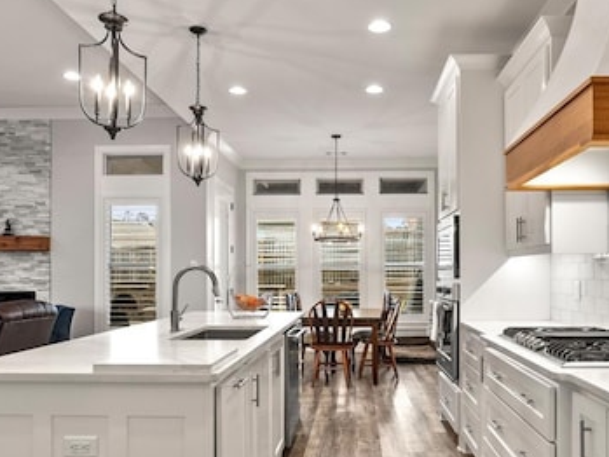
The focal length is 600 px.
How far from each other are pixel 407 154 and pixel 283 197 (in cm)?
209

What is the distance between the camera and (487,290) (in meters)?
3.98

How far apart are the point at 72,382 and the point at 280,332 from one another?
5.15ft

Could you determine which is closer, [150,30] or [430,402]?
[150,30]

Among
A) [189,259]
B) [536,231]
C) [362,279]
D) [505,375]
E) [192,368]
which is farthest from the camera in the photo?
[362,279]

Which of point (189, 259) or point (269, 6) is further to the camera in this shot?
point (189, 259)

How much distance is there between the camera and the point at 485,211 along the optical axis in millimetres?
4082

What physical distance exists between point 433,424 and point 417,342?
440cm

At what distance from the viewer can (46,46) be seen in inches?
206

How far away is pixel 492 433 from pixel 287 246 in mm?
6901

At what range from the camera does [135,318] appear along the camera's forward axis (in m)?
7.14

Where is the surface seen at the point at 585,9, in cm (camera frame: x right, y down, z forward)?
(115, -89, 244)

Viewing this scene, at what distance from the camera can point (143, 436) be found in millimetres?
1984

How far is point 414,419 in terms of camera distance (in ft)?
15.8

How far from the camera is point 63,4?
161 inches

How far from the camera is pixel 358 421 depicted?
475 cm

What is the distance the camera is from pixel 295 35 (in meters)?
4.58

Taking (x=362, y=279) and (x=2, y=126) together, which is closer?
(x=2, y=126)

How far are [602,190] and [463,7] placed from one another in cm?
170

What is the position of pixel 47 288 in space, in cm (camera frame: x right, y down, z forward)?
(-300, 73, 718)

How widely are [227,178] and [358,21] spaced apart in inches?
191

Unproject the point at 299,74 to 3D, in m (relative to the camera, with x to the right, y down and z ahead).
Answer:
(-0.03, -1.36, 5.46)

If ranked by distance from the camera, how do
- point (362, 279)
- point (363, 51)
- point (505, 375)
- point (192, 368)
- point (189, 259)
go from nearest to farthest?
point (192, 368)
point (505, 375)
point (363, 51)
point (189, 259)
point (362, 279)
